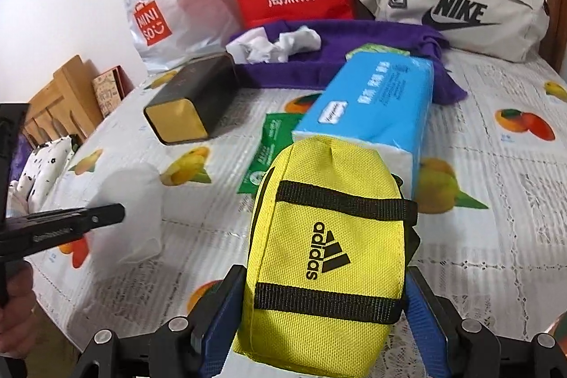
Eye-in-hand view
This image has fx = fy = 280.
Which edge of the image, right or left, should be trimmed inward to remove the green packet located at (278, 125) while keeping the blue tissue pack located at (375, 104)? left
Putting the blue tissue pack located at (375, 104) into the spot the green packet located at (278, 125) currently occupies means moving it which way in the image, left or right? left
